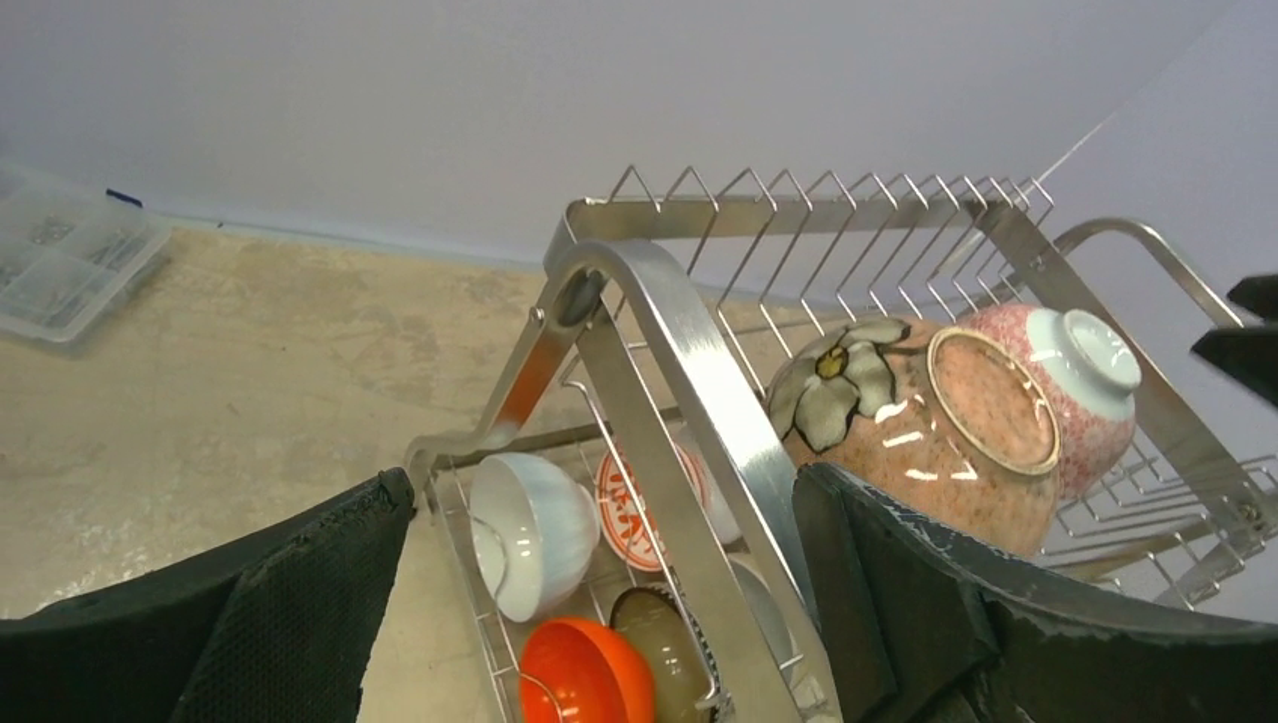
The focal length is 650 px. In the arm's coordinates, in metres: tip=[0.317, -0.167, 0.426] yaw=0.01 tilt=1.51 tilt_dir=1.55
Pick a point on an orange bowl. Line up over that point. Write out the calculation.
Orange bowl: at (588, 677)
Where the gripper would land: below the picture
Offset right in the picture ≈ 0.100 m
Offset up in the picture ≈ 0.031 m
Picture right, in the arm's axes = (cos(yaw), sin(yaw)) = (cos(0.01), sin(0.01)) = (1.000, 0.010)
Picture up, in the arm's axes = (-sin(yaw), cos(yaw)) = (-0.010, 1.000)
Move = offset right × picture right + offset up × picture up = 0.100 × (1.000, 0.010) + 0.031 × (-0.010, 1.000) = (0.100, 0.032) m
New position = tip + move = (0.317, -0.167) + (0.100, 0.032) = (0.417, -0.135) m
Distance to move = √(0.100² + 0.032²) = 0.105 m
Lined up to begin with (within 0.02 m)? 0.105 ≥ 0.02, so no
